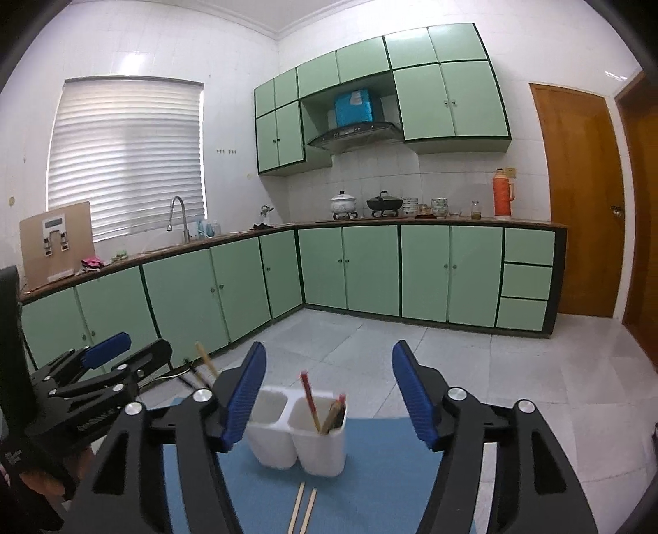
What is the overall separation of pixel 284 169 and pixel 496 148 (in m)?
1.95

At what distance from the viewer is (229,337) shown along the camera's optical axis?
1665 mm

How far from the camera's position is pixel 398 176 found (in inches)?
82.70

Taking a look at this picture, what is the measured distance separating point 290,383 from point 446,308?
3.823 feet

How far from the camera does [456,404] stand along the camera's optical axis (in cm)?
6.8

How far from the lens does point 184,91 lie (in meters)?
1.53

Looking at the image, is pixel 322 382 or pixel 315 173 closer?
pixel 322 382

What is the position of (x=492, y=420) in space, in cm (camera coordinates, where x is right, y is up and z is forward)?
(5.4, -4.7, 6.1)

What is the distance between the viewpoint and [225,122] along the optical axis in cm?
198.2

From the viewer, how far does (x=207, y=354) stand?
4.995ft

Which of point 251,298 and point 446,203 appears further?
point 251,298

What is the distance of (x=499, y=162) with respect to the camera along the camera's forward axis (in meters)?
1.56

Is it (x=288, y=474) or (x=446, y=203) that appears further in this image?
(x=446, y=203)

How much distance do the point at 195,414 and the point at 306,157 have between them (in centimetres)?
233.6

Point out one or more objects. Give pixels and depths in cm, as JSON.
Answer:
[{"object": "red chopstick", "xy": [311, 405], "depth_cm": 25.0}, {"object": "blue mat", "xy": [370, 473], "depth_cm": 29.6}]

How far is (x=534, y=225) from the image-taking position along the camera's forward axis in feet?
3.78

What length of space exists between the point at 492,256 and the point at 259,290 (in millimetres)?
1686

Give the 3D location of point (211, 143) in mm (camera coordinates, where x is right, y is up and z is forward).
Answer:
(-1094, 1256, 1908)
